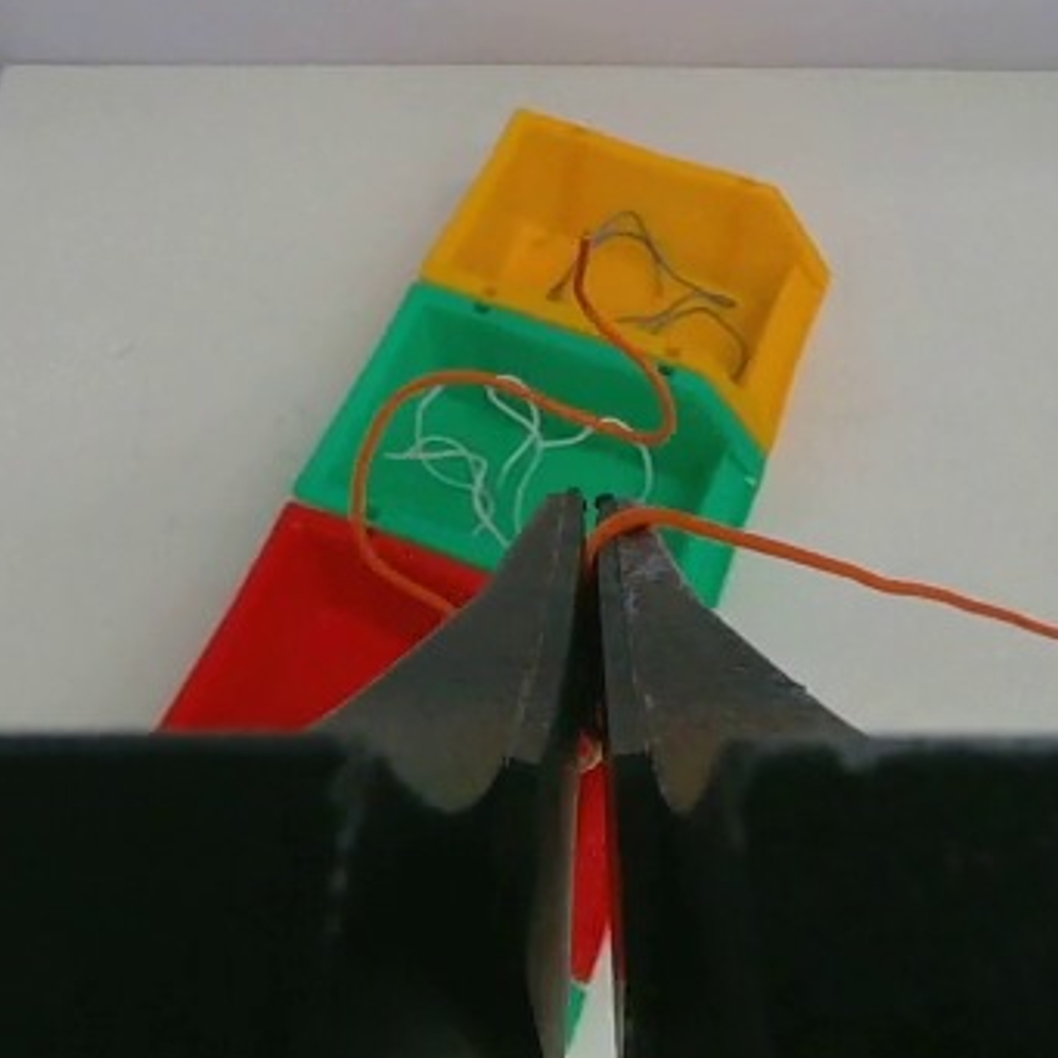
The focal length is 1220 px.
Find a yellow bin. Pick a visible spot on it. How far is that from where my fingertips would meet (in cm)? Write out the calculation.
Where the fingertips would meet: pixel (589, 518), depth ~ 14.9 cm
Yellow bin: pixel (708, 268), depth ~ 65.7 cm
Ahead = object depth - fingertip depth = 65.7 - 14.9 = 50.8 cm
Right of the fingertips ~ 5.9 cm
Down from the fingertips ~ -7.6 cm
Distance = sqrt(ahead**2 + right**2 + down**2) = sqrt(50.8**2 + 5.9**2 + (-7.6)**2) = 51.7 cm
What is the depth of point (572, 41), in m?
0.730
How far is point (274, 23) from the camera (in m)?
0.703
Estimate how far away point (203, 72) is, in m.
0.727
